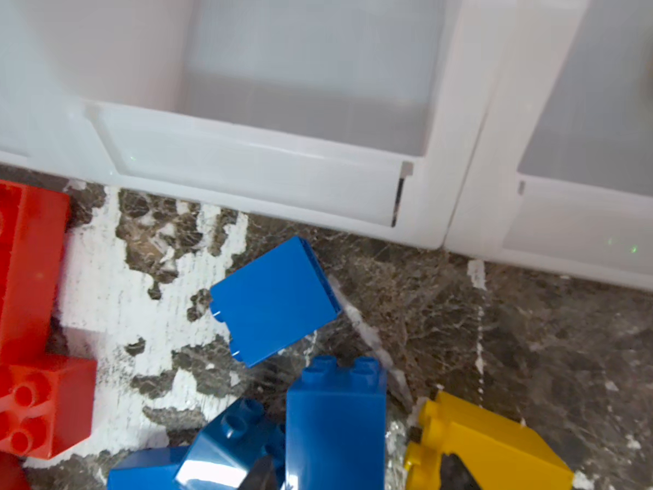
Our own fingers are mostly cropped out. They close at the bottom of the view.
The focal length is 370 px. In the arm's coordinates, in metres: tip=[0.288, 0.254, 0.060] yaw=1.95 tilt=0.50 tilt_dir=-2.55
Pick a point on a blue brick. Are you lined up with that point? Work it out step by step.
Blue brick: pixel (336, 442)
Where the gripper would land: (359, 439)
Error right in the image ≈ -0.008 m
Error up in the image ≈ -0.001 m
Image right, in the arm's axes = (cos(yaw), sin(yaw)) = (cos(1.95), sin(1.95)) = (-0.370, 0.929)
Image up, in the arm's axes = (-sin(yaw), cos(yaw)) = (-0.929, -0.370)
Move = error right × image right + error up × image up = -0.008 × (-0.370, 0.929) + (-0.001) × (-0.929, -0.370) = (0.004, -0.007) m
Goal = tip + move = (0.288, 0.254) + (0.004, -0.007) = (0.292, 0.247) m
Length of the move = √(0.004² + (-0.007)²) = 0.008 m
Lined up (within 0.02 m)? 0.008 < 0.02, so yes
